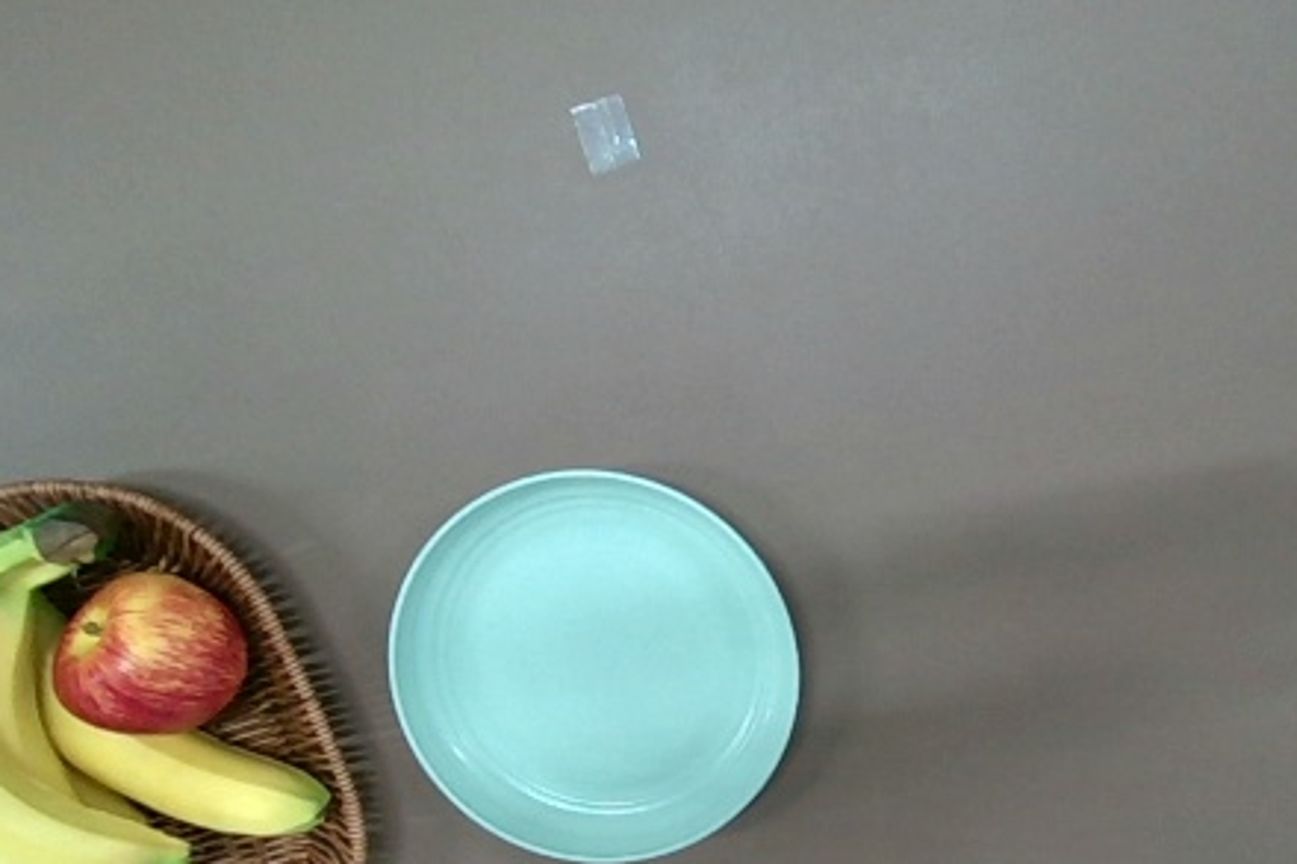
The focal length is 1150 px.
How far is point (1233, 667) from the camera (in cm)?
57.3
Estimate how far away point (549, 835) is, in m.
0.582
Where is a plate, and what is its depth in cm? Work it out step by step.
Pixel: (593, 659)
Opposite edges: (390, 667), (797, 667)
Span in pixels = 797 - 390 = 407 px
Actual span ≈ 19.9 cm
Distance from the camera = focal length * actual span / span in pixels = 1150 * 19.9 / 407 = 56.2 cm
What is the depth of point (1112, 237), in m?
0.524
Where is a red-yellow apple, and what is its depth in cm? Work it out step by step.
Pixel: (154, 656)
Opposite edges: (150, 573), (150, 732)
Span in pixels = 732 - 573 = 159 px
Actual span ≈ 7.2 cm
Distance from the camera = focal length * actual span / span in pixels = 1150 * 7.2 / 159 = 52.1 cm
